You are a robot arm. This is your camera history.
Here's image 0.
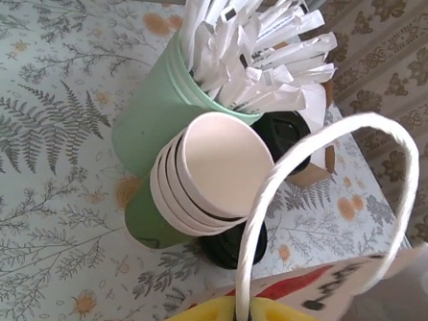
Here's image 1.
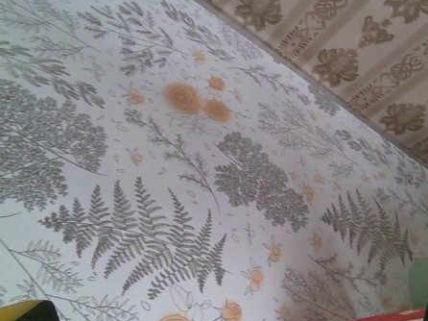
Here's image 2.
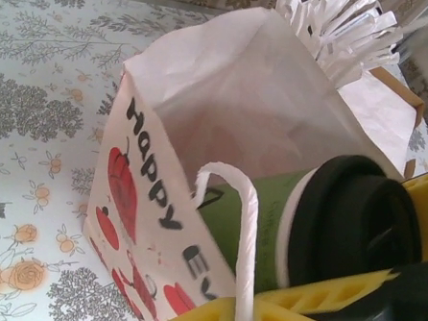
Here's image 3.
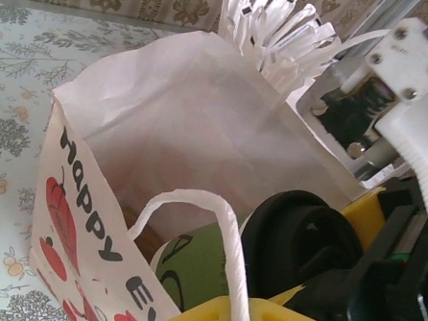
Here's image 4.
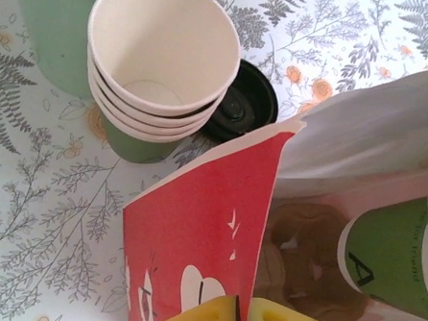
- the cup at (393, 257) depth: 19.5 cm.
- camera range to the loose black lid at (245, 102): 38.5 cm.
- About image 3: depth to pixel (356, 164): 12.8 cm.
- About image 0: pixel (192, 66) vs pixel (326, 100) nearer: Pixel (192, 66).
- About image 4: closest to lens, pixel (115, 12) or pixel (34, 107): Pixel (115, 12).
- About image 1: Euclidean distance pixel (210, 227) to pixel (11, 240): 16.1 cm.
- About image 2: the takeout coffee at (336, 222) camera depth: 13.7 cm.
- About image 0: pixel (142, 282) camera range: 37.3 cm.
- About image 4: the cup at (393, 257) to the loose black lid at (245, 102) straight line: 23.0 cm.
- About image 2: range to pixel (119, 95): 18.8 cm.
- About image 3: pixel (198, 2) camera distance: 65.7 cm.
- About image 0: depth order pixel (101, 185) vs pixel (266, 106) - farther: Pixel (101, 185).
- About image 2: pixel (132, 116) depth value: 18.3 cm.
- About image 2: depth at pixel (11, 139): 40.4 cm.
